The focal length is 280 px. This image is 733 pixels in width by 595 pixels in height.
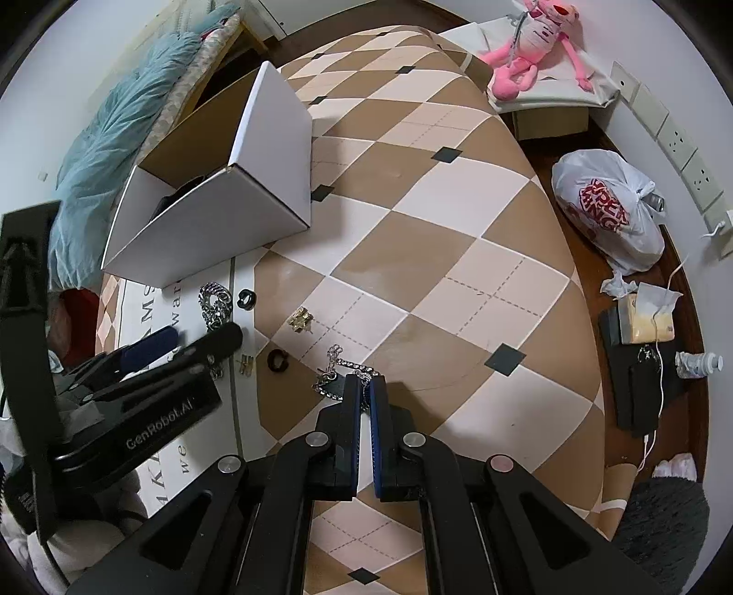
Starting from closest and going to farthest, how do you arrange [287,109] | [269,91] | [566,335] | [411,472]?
[411,472] → [566,335] → [269,91] → [287,109]

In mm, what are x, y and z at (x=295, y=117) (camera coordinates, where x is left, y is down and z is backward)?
(50, -141, -166)

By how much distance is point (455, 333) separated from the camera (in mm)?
126

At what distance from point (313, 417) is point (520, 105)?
0.64m

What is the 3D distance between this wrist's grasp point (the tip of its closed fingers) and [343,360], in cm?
2.1

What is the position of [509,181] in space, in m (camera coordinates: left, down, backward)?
(-0.079, -0.071, -0.128)

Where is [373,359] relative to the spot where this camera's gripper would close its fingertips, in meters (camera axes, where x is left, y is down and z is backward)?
(-0.003, -0.013, -0.008)

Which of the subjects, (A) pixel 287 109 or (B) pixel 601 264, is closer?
(A) pixel 287 109

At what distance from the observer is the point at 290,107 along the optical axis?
0.16m

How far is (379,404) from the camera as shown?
98mm

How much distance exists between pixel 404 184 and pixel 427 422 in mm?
129

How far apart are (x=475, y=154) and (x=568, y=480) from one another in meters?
0.18

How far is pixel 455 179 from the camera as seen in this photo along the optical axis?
5.52 inches

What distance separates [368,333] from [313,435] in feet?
0.23

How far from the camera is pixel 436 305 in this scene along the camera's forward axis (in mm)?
131

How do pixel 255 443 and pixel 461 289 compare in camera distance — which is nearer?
pixel 461 289

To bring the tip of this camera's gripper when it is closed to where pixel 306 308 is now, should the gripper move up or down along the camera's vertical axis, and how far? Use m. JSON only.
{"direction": "up", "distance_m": 0.038}

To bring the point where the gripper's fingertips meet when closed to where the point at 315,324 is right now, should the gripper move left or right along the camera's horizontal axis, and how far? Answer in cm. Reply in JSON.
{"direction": "left", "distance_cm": 2.8}

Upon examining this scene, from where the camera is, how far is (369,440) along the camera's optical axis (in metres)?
0.13

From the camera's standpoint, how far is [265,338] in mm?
164

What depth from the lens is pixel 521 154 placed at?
0.13m

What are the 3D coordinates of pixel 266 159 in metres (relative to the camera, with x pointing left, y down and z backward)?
(0.051, -0.079, -0.126)

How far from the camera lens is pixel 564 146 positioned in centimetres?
49.7

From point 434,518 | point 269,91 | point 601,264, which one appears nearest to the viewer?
point 434,518

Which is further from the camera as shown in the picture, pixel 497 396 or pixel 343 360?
pixel 343 360

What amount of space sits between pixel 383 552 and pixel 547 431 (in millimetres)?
105

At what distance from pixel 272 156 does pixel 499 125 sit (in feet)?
0.47
